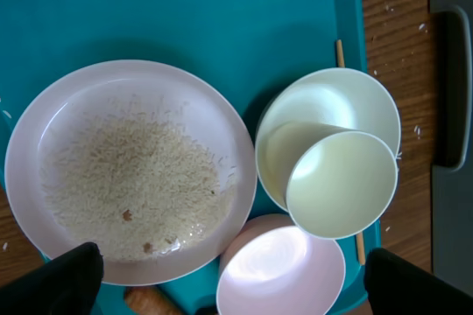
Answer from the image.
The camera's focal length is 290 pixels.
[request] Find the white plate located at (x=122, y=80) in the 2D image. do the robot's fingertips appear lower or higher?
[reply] Lower
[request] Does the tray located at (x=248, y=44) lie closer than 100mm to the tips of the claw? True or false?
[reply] False
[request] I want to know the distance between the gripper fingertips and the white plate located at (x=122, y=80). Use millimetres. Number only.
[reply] 167
